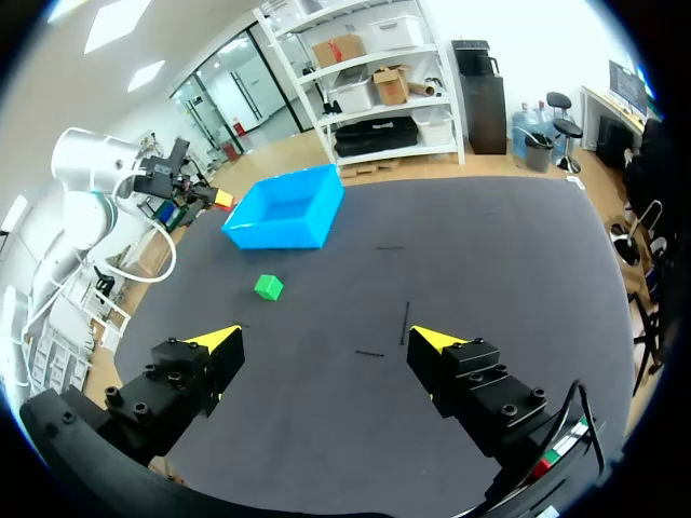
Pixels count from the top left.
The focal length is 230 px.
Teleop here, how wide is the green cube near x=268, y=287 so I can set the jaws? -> It measures about 4.5 centimetres.
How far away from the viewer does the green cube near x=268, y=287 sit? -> Somewhere near 34.9 centimetres.
